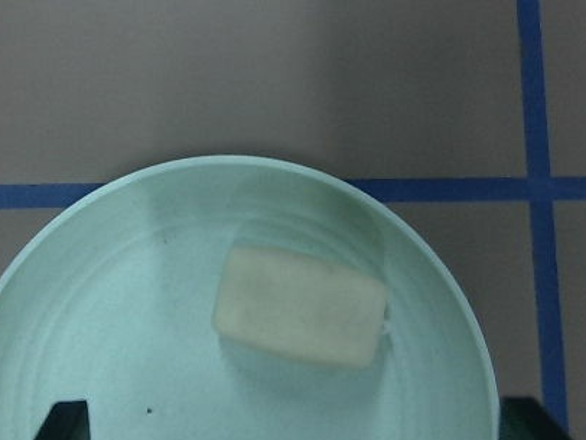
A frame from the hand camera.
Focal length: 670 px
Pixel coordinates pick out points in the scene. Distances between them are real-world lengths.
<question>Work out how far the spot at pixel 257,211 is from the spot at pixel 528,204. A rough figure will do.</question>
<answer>0.11 metres.</answer>
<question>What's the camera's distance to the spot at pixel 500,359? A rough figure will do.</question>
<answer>0.28 metres.</answer>
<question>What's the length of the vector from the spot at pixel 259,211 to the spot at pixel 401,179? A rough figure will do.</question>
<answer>0.06 metres.</answer>
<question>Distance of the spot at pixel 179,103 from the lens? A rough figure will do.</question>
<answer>0.27 metres.</answer>
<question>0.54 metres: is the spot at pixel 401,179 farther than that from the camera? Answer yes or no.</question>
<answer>No.</answer>
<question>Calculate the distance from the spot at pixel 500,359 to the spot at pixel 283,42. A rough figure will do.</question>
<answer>0.16 metres.</answer>
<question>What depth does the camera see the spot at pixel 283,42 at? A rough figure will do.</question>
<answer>0.28 metres.</answer>
